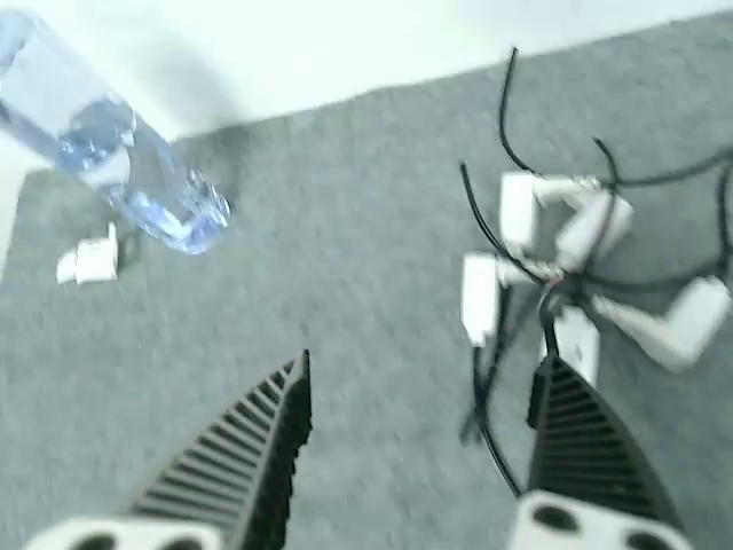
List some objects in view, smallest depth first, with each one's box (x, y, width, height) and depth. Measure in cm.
clear plastic bottle: [0, 10, 230, 244], 27.6 cm
small white plastic part: [593, 278, 139, 94], 29.3 cm
small white plastic part: [541, 307, 59, 80], 31.3 cm
small white plastic part: [555, 192, 78, 78], 33.0 cm
white connector with black cable: [460, 253, 61, 244], 33.1 cm
small white plastic part: [462, 253, 37, 94], 33.2 cm
small white plastic part: [496, 258, 69, 28], 33.7 cm
small white plastic part: [499, 172, 40, 81], 34.5 cm
small white plastic part: [534, 175, 68, 31], 34.5 cm
small white plastic part: [56, 222, 63, 62], 44.8 cm

